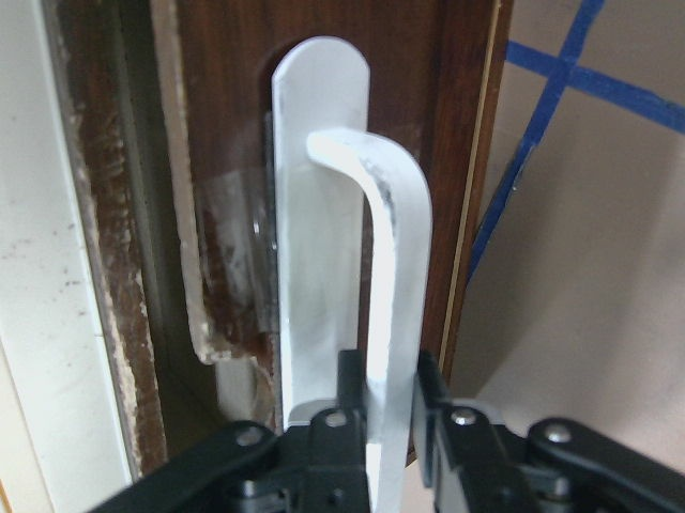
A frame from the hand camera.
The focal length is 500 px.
Let me check the distance from the white bar at (396, 235) to point (594, 322). Report lengths in meters.
Around 0.190 meters.
Checking: how far is the white bar at (396, 235) from my camera right now (meters)?
Around 0.113 meters.
Estimate the distance from the camera to point (102, 275). Report lengths in meters.
Around 0.151 meters.
What's the depth of point (550, 472) in this frame (meters)?
Around 0.101 meters.
